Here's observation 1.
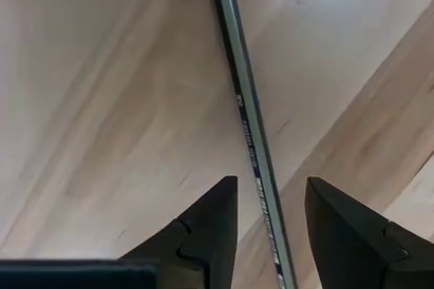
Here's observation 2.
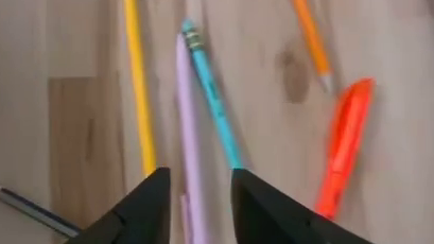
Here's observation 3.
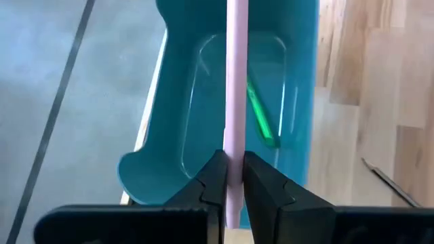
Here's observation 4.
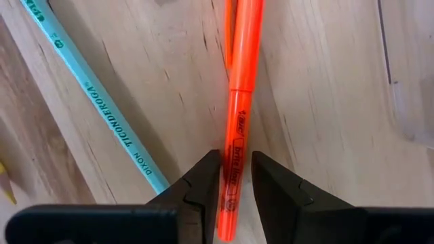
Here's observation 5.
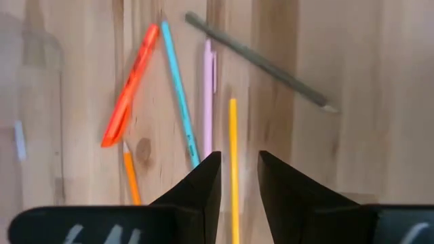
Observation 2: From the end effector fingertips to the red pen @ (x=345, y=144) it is 13 centimeters.
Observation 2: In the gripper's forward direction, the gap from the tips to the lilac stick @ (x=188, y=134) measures 9 centimeters.
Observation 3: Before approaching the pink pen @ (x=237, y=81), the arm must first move 0 centimeters to the left and 4 centimeters up.
